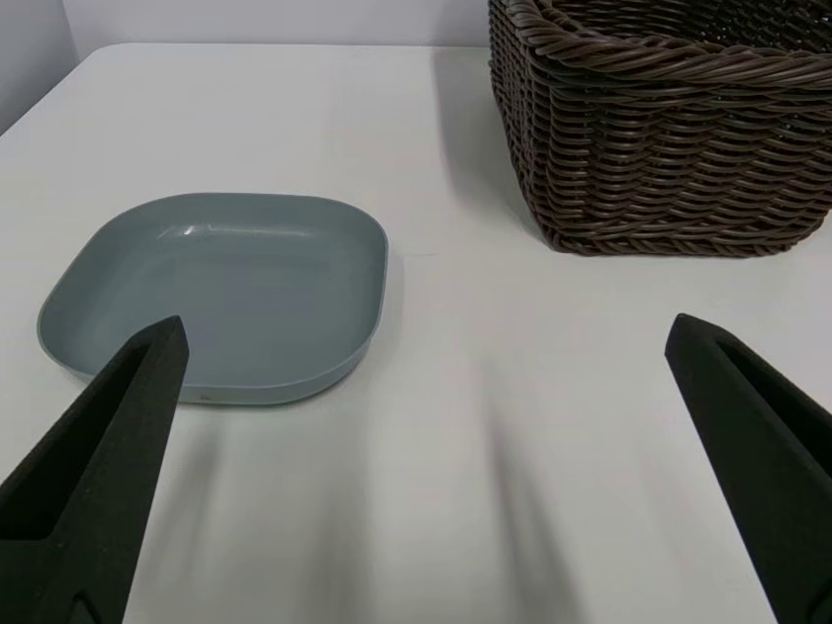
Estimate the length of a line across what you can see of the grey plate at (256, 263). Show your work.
Physical span ~ 14.0 cm
Opposite edges: (53, 289), (380, 305)
Span in pixels = sqrt((380 - 53)**2 + (305 - 289)**2) = 327 px
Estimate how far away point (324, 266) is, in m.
0.316
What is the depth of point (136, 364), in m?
0.104
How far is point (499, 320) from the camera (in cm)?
28.9
